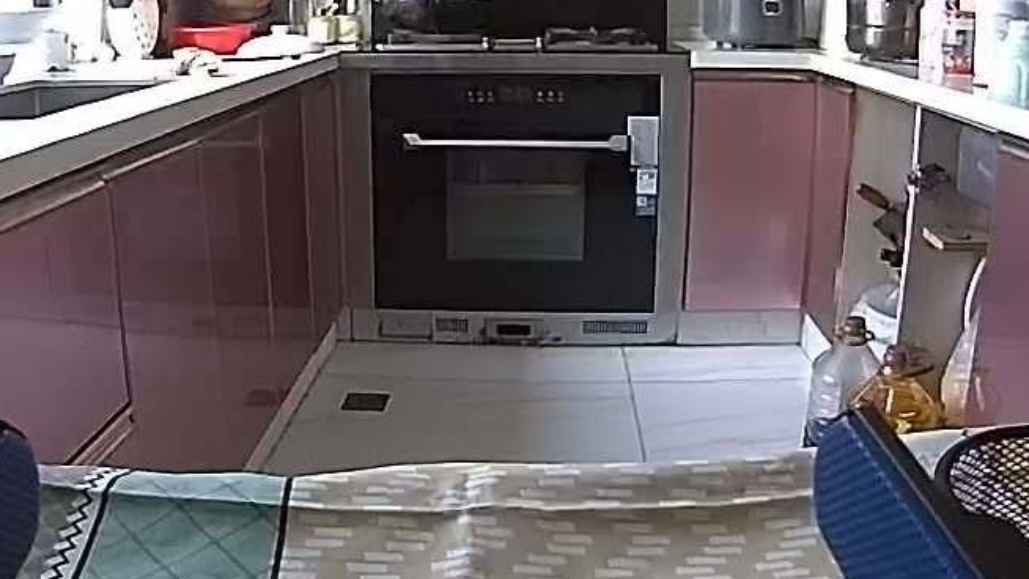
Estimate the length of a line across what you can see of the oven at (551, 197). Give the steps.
True size ~ 87.6 cm
Opposite edges: (345, 197), (685, 197)
Apparent size = 685 - 345 = 340 px
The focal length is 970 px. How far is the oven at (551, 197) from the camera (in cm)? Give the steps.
Depth = focal length * true size / apparent size = 970 * 87.6 / 340 = 249.9 cm
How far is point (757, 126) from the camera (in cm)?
238.0
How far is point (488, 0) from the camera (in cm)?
269.9
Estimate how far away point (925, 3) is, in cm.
193.4
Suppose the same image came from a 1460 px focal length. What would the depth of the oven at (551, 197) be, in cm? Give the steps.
Depth = focal length * true size / apparent size = 1460 * 87.6 / 340 = 376.2 cm
